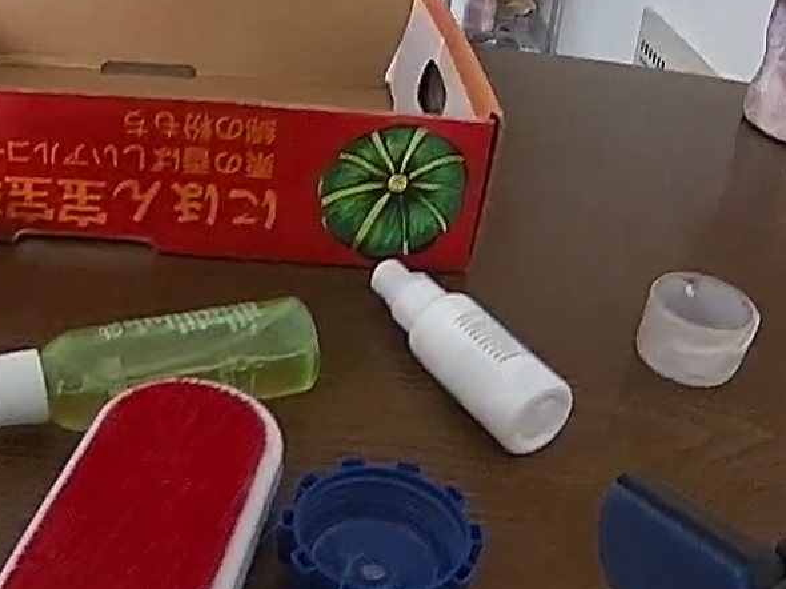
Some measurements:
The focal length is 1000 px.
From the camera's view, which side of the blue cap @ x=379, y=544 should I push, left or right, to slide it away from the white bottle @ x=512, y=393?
right
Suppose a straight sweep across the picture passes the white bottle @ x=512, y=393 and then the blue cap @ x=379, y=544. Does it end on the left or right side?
left
